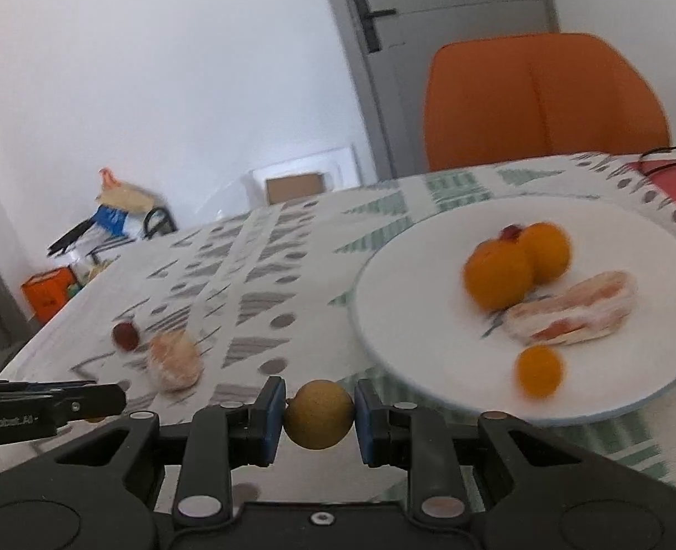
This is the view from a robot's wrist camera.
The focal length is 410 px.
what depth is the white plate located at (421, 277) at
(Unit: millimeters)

266

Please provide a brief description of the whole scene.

A dark robotic gripper holds a small, round, yellow-brown item above a table spread with a patterned cloth. To the right, a white plate holds several round orange items and an elongated, pale pinkish item, while two further small items lie on the cloth to the left. A chair, a grey door and a white wall are visible in the background.

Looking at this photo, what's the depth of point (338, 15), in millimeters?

1392

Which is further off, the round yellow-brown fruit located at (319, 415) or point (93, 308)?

point (93, 308)

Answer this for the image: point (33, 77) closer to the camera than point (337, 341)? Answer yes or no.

No.

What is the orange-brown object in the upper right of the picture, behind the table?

It is the backrest of a chair.

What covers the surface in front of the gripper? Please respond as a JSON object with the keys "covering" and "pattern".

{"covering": "tablecloth", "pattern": "geometric shapes, including triangles and dots"}

